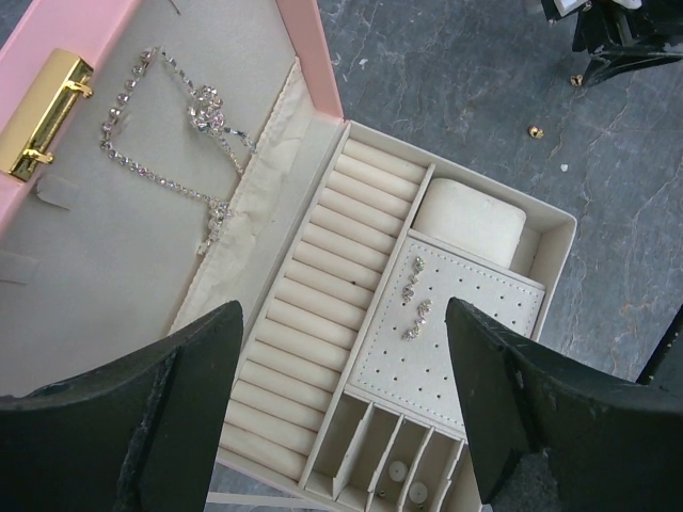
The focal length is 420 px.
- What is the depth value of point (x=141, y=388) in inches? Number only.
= 3.1
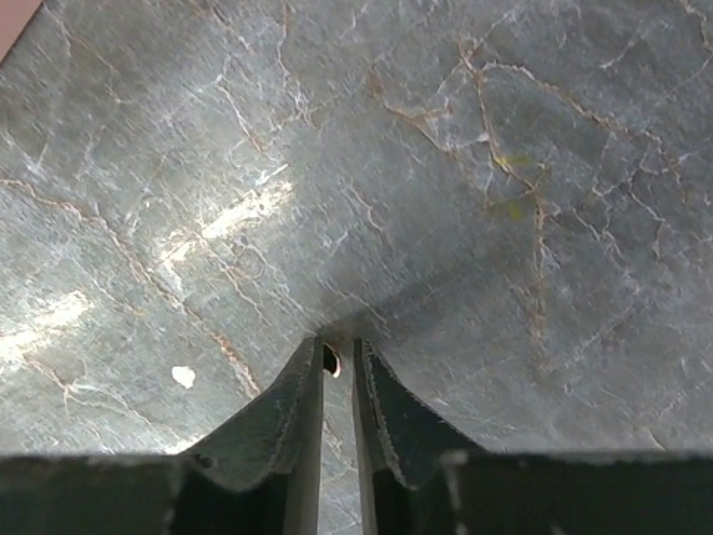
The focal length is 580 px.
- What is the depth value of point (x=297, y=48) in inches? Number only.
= 4.8
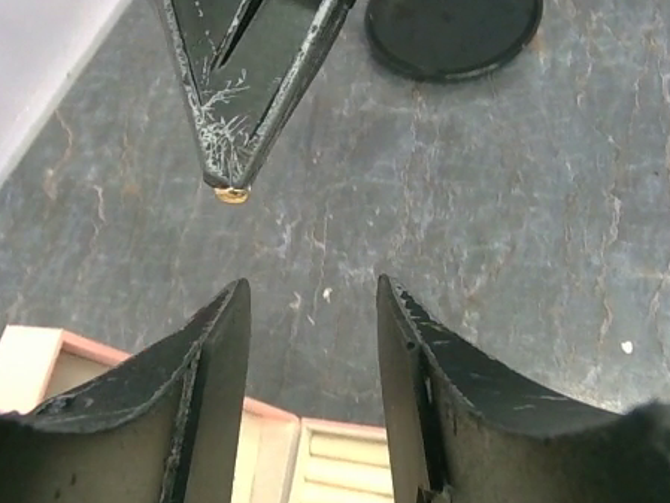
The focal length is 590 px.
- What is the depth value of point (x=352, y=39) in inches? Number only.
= 20.9
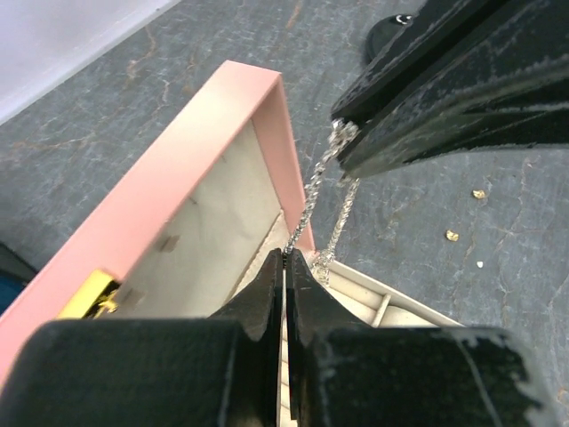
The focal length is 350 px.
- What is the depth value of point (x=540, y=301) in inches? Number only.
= 13.9
